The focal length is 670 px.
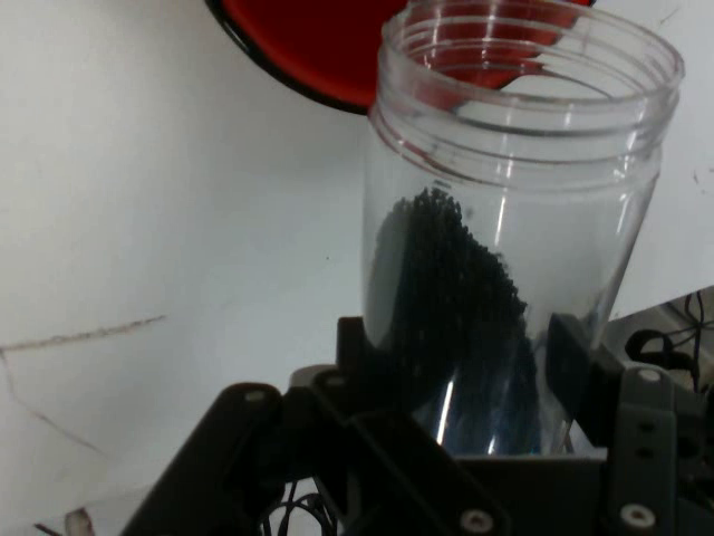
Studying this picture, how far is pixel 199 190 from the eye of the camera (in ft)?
1.019

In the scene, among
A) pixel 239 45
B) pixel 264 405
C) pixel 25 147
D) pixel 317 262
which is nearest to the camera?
pixel 264 405

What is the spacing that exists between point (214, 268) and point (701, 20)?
284mm

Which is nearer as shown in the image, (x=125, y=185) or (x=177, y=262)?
(x=125, y=185)

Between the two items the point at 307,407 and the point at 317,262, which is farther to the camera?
the point at 317,262

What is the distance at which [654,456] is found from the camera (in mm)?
111

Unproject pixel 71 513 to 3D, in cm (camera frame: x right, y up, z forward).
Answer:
(-17.1, -14.8, 40.9)

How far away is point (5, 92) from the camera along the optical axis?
258 mm

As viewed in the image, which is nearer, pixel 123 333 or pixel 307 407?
pixel 307 407

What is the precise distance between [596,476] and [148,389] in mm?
299

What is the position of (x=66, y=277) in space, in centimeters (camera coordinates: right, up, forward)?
(-13.4, -0.5, 31.2)

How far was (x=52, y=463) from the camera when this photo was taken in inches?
14.73

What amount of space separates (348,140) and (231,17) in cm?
11.9

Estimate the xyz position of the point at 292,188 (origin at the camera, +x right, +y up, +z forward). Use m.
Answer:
(-0.031, 0.038, 0.328)

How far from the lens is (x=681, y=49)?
0.363 meters

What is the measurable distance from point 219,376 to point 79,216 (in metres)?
0.126

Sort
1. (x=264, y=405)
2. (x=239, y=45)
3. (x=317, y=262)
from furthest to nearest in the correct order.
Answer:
(x=317, y=262), (x=239, y=45), (x=264, y=405)

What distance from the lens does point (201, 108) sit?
0.949 ft

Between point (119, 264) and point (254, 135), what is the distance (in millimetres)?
88

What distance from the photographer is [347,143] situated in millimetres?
325

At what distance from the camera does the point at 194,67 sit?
0.278 meters

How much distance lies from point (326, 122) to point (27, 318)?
0.167 m

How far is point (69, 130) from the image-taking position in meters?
0.275
